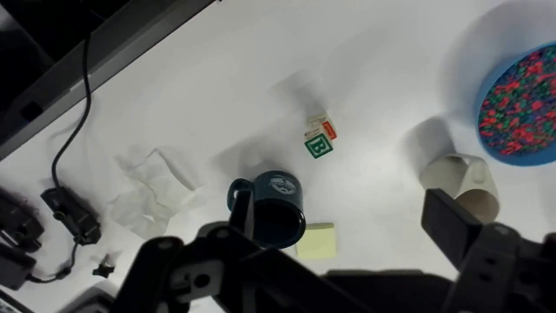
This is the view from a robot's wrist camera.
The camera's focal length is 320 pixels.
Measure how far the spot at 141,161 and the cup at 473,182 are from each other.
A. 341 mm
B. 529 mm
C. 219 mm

B

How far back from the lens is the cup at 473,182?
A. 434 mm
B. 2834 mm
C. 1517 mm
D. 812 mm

A

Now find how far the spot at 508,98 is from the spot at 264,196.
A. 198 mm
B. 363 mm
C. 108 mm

B

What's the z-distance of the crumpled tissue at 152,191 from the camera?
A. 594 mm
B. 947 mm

A

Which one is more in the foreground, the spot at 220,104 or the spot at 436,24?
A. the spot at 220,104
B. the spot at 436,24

B

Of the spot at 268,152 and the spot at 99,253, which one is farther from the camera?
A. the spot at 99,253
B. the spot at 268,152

A

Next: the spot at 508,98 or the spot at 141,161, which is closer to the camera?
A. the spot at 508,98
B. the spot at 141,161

A

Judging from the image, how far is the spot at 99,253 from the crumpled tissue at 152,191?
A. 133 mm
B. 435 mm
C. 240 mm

C

